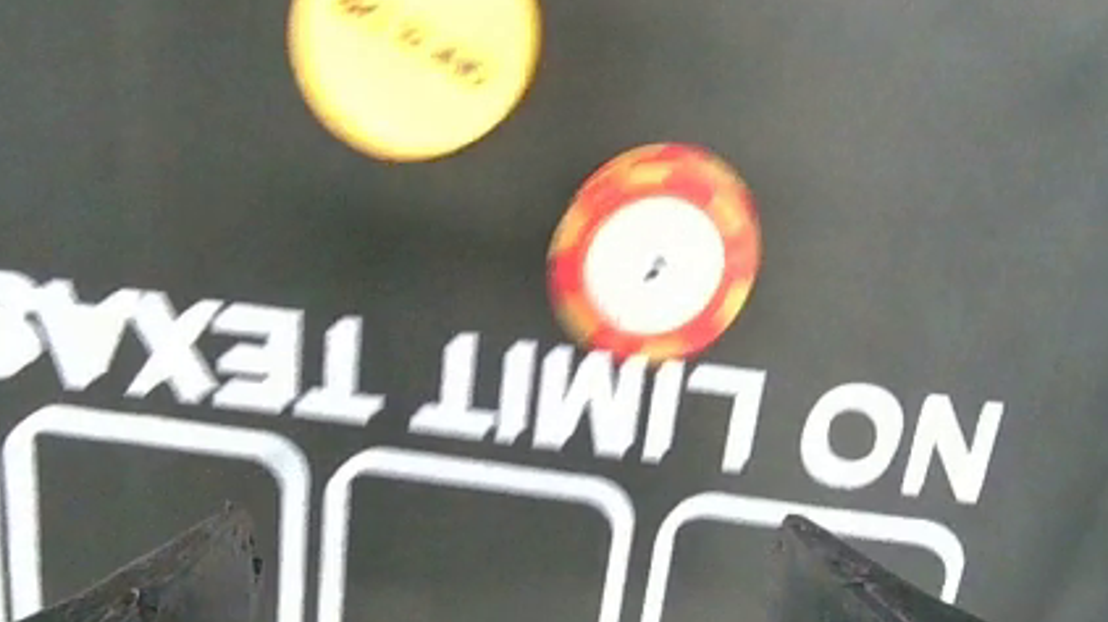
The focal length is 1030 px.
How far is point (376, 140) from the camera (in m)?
0.216
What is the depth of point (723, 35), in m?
0.209
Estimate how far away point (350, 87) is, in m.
0.213
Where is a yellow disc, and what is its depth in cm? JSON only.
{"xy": [413, 24], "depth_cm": 20.8}
